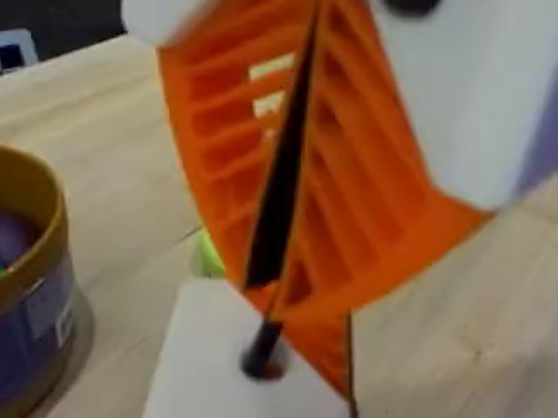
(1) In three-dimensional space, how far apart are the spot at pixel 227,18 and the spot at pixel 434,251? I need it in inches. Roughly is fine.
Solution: 3 inches
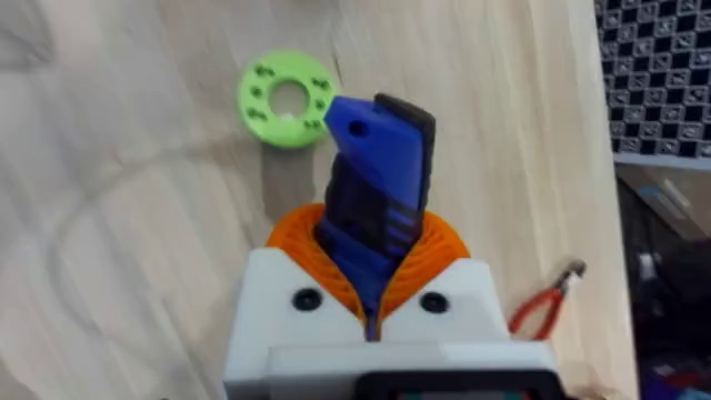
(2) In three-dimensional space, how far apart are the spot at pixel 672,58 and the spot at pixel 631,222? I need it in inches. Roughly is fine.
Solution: 35 inches
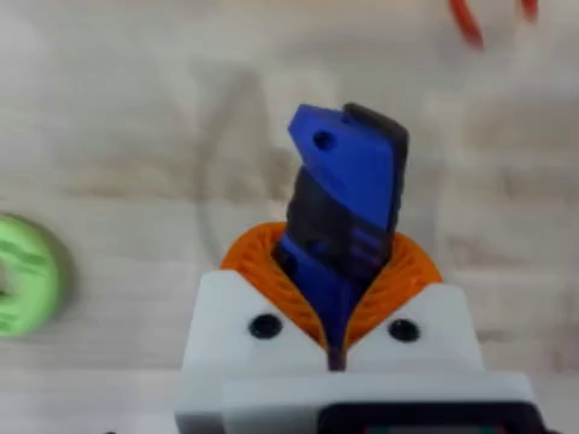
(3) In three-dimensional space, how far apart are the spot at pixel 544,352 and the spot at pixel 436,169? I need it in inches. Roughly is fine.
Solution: 8 inches
